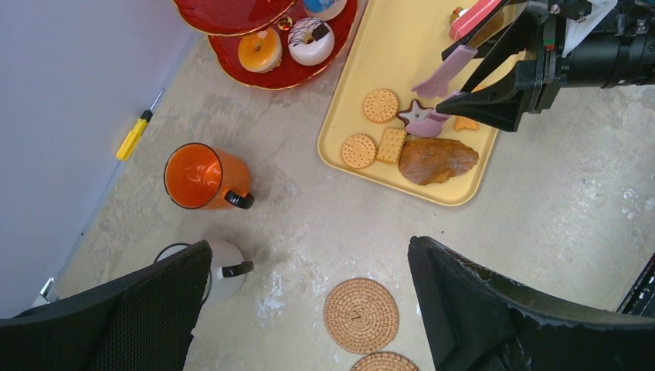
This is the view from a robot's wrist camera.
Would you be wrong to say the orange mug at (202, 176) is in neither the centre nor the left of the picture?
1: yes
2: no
1: yes

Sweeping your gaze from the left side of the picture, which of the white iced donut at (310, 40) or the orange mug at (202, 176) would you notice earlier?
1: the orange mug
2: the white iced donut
1: the orange mug

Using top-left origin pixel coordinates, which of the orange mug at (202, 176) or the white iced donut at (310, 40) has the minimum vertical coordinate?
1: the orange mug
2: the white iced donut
2: the white iced donut

